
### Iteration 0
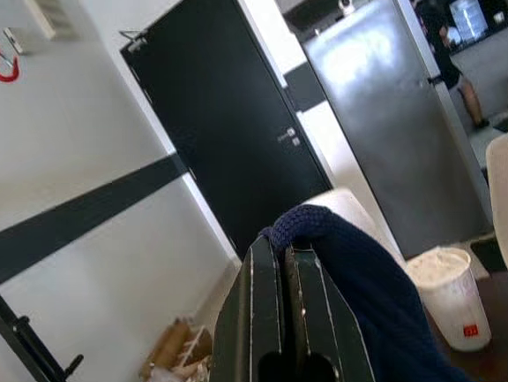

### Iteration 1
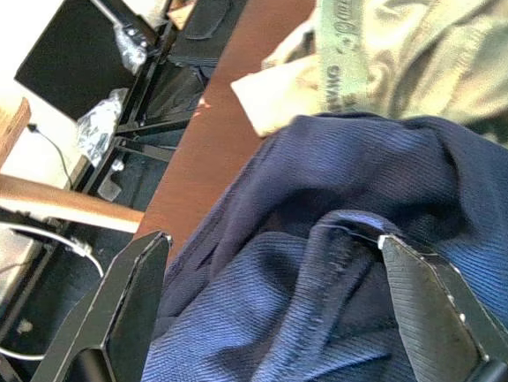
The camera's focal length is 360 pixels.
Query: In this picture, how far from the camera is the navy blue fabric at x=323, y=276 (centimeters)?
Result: about 12.3 centimetres
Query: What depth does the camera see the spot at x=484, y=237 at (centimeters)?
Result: about 10.6 centimetres
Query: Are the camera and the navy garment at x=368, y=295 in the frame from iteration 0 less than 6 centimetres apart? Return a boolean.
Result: false
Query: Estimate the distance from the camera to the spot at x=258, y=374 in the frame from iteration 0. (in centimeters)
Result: about 6.0 centimetres
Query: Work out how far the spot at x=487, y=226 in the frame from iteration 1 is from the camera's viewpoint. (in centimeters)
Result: about 10.7 centimetres
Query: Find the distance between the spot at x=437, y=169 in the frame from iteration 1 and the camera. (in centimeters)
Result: about 12.4 centimetres
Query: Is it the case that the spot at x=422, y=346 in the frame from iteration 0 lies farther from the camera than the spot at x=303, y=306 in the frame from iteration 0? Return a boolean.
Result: true
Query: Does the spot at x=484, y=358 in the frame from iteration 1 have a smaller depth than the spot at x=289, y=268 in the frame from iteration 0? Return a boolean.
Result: true
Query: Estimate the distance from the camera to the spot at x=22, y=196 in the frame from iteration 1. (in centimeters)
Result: about 65.4 centimetres
